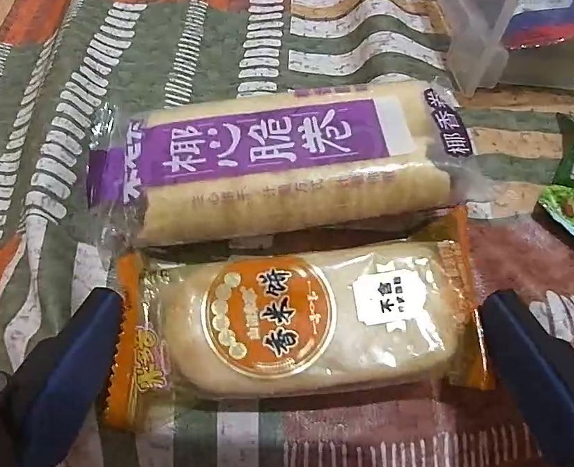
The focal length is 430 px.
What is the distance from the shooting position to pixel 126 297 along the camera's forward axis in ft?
0.346

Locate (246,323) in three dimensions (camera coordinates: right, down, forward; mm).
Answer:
(-9, 21, 97)

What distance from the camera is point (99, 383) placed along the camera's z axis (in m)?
0.088

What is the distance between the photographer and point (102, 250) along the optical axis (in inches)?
4.50

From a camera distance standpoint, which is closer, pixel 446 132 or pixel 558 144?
pixel 446 132

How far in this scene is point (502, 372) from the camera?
90 mm

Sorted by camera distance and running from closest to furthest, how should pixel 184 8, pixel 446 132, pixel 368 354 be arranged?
1. pixel 368 354
2. pixel 446 132
3. pixel 184 8

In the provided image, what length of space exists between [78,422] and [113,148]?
2.85 inches

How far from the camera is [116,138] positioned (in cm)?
11.3

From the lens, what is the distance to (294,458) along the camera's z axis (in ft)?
0.334

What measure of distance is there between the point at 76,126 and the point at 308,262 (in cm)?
9.7

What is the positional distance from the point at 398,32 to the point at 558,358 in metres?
0.144

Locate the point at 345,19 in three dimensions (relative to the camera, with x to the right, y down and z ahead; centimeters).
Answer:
(2.7, -10.0, 18.3)

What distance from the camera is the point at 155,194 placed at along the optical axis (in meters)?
0.107

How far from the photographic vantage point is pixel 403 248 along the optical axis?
107mm

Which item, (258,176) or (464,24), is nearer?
(258,176)

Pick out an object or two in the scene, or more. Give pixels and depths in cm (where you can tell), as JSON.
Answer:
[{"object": "rice cracker", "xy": [306, 327], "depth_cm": 9.7}, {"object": "purple roll", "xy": [277, 159], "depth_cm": 11.4}, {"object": "clear bin", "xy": [473, 55]}]

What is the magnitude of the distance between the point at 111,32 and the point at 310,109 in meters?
0.111
